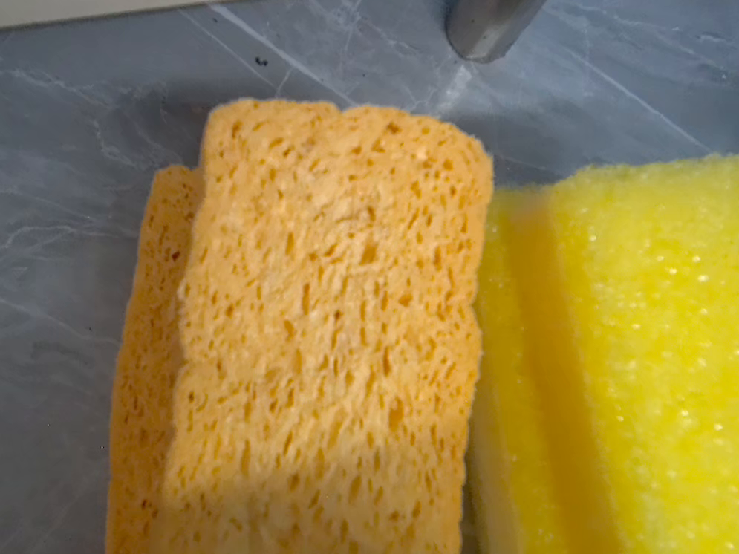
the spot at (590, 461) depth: 102 mm
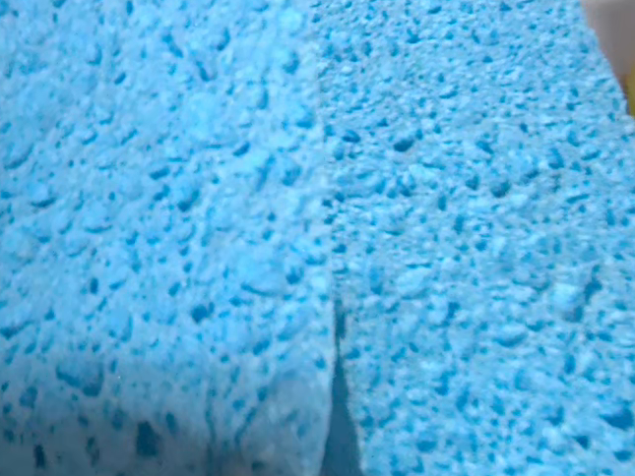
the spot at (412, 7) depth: 165 mm
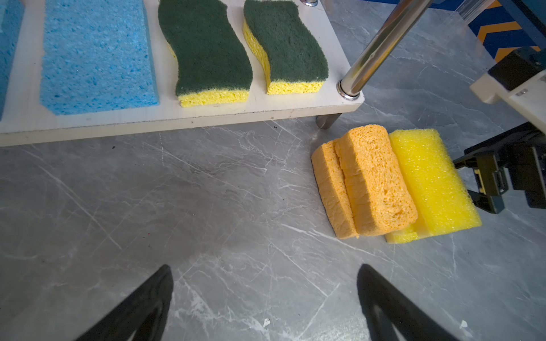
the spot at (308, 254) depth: 222 mm
